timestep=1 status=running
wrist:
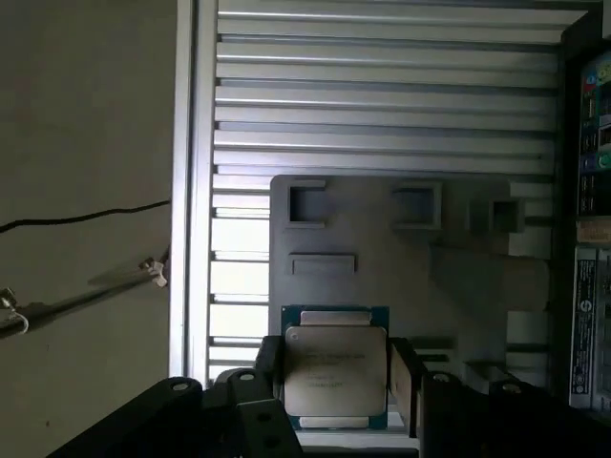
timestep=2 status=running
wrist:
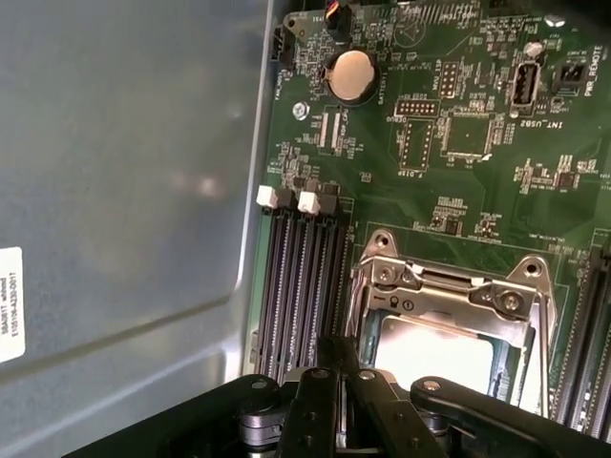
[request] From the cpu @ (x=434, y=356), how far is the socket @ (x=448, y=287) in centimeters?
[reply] 2.8 cm
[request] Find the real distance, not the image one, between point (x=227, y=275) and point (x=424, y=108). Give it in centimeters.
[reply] 11.1 cm
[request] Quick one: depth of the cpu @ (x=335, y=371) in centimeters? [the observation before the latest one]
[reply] 15.5 cm
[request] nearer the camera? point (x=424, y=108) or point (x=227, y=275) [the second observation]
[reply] point (x=424, y=108)
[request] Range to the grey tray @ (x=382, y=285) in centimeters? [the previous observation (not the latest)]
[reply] 34.1 cm
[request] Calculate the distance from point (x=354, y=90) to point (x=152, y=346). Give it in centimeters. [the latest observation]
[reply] 12.7 cm
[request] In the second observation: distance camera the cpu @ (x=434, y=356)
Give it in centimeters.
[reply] 14.4 cm
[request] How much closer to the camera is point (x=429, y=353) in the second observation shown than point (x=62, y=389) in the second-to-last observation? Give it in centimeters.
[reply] 107.0 cm
